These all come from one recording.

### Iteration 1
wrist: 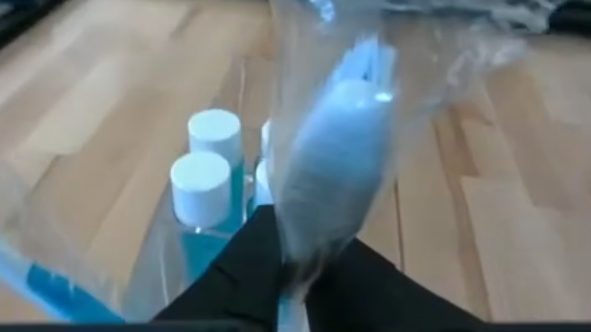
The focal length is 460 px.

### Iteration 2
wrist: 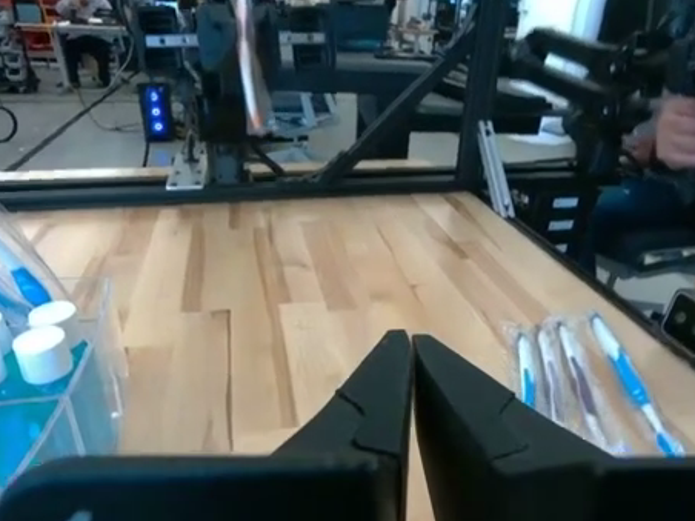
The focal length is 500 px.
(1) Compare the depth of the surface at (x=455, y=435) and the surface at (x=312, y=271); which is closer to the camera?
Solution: The surface at (x=455, y=435)
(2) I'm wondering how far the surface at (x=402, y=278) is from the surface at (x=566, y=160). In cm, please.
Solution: 50.2 centimetres
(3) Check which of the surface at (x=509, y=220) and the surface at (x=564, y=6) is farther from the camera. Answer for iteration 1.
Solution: The surface at (x=564, y=6)
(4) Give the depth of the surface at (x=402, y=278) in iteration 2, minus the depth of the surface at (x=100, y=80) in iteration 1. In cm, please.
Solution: 16.2 centimetres
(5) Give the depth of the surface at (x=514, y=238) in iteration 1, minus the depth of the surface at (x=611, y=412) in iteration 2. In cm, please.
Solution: -6.0 centimetres
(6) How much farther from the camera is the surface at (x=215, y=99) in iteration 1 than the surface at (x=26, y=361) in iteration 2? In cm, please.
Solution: 12.4 centimetres
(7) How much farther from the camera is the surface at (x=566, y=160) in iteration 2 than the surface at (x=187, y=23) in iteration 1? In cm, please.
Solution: 38.9 centimetres
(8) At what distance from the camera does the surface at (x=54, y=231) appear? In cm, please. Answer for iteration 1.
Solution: 25.5 centimetres
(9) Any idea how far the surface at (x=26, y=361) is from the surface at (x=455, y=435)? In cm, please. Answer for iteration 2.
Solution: 25.1 centimetres
